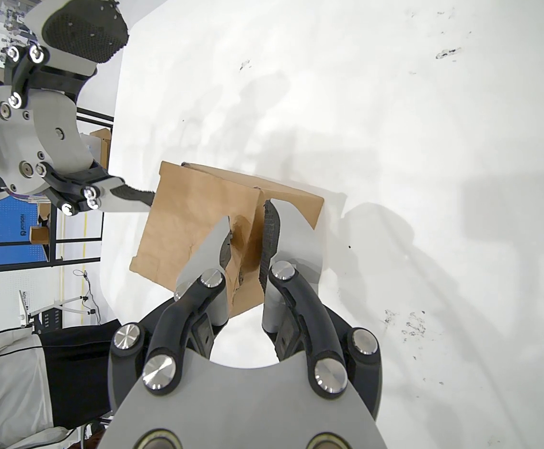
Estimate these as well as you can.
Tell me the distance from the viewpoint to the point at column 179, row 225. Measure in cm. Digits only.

14.5

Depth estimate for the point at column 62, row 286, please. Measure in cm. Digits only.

263.2

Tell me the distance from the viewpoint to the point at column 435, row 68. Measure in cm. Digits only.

13.2

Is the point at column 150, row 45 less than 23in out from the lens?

yep

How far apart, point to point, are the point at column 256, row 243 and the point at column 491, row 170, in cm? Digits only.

13.4

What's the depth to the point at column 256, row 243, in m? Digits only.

0.130

